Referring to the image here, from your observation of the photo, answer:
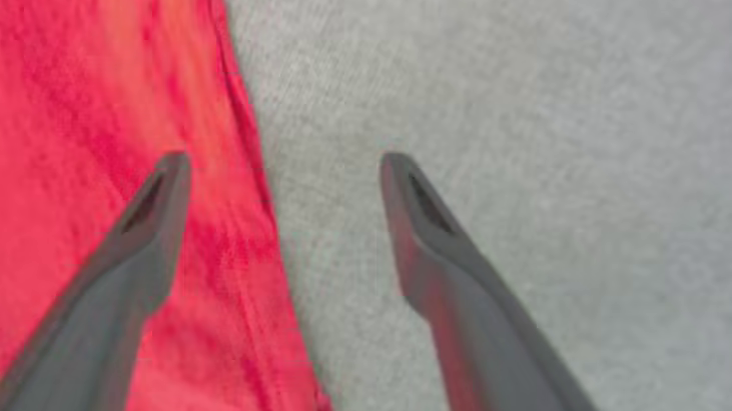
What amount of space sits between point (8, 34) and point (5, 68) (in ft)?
0.039

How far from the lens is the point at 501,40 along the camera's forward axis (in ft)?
0.549

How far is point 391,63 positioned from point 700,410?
0.586ft

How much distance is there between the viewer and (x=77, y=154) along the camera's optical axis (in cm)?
15.5

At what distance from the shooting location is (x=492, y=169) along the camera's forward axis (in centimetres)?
17.8

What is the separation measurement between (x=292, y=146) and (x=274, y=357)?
0.265 feet

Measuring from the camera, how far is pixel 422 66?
0.541 feet

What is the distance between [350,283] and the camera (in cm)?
18.6

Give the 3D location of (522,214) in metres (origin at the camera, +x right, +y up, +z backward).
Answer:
(0.053, -0.002, -0.184)

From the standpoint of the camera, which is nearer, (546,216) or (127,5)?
(127,5)

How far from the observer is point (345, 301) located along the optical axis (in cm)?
18.7

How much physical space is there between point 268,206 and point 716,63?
6.48 inches

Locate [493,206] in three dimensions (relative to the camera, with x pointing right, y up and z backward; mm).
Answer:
(43, 0, -182)

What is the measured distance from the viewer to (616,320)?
199mm

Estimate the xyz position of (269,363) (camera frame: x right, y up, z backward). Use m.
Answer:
(-0.036, -0.059, -0.188)

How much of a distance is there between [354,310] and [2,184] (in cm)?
13.6

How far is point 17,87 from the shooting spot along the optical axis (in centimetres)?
14.7

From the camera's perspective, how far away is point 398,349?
0.196 metres
